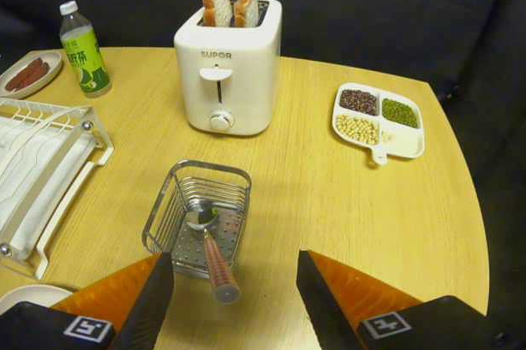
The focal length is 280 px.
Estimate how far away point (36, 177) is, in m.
0.249
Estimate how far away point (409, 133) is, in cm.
37.0
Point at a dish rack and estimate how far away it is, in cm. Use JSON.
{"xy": [1, 168], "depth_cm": 33.1}
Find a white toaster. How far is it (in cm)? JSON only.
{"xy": [229, 55], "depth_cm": 29.1}
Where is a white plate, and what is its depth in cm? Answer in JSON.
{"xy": [50, 55], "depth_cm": 58.0}
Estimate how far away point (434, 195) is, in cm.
30.7
